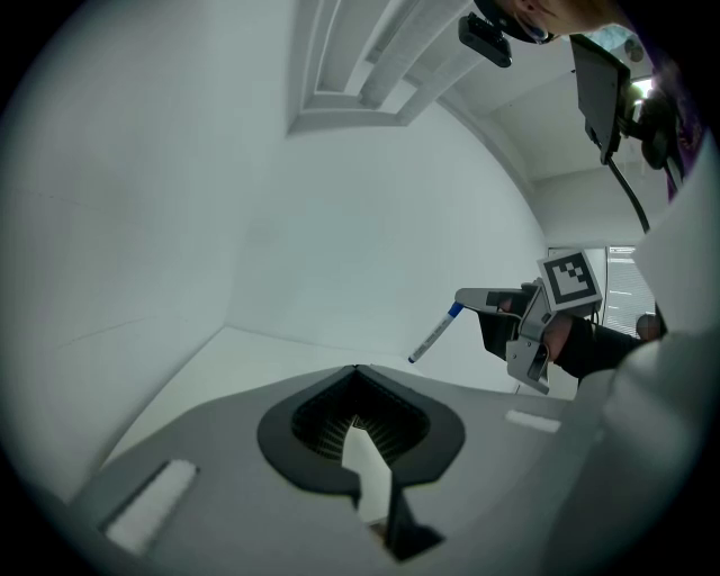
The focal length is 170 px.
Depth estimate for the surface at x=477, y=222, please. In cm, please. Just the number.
100.1
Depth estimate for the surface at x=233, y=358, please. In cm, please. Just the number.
39.5
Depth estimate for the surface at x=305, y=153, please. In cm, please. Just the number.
58.2
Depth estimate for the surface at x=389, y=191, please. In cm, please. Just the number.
73.6
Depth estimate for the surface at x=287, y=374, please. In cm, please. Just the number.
42.5
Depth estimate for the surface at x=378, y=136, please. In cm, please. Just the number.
68.5
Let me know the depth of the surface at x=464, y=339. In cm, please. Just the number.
102.1
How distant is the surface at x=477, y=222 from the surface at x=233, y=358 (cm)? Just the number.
147.2
